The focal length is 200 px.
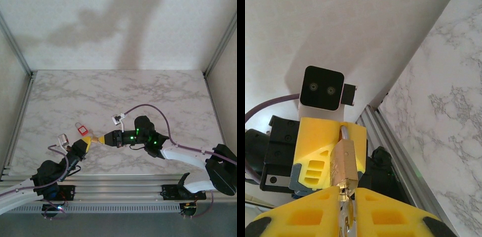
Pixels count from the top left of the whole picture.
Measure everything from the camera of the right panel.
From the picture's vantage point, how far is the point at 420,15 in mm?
572

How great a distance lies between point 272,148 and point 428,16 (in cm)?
57.4

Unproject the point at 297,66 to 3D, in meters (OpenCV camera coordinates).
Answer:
(-0.193, -0.153, 0.568)

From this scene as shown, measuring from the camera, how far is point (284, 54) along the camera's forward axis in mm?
542

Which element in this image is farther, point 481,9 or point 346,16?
point 346,16

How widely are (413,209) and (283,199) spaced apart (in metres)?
2.16

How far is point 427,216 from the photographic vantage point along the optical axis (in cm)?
6.7

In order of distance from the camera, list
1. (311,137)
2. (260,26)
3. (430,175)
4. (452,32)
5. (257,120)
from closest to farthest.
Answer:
1. (311,137)
2. (430,175)
3. (452,32)
4. (260,26)
5. (257,120)

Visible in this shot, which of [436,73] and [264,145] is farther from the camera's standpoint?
[436,73]

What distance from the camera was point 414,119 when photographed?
0.44m

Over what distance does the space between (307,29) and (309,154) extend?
1.622 ft

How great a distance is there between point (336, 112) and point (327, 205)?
0.14m

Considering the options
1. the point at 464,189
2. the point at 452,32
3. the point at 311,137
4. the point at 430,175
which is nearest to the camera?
the point at 311,137

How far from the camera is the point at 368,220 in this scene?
0.210 feet

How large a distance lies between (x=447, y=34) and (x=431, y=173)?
1.018 ft

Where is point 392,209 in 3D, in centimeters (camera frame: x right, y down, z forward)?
(1.0, 3.3, 7.2)

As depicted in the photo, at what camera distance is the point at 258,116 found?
61.9 centimetres

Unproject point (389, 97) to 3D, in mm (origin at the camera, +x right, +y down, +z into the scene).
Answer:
(71, -58, 571)

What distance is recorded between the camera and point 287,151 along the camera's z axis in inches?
7.04

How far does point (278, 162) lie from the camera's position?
17.3cm

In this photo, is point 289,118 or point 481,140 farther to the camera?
point 289,118

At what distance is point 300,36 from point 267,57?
0.11 m

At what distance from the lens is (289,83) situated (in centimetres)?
58.9
